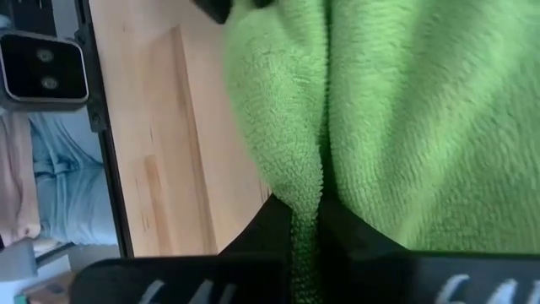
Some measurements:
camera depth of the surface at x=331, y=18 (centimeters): 9.7
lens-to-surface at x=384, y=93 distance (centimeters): 9.4
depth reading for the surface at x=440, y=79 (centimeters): 8.5
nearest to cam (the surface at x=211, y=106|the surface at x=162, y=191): surface at x=211, y=106
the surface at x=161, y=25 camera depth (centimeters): 15.3
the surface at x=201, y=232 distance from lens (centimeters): 15.4
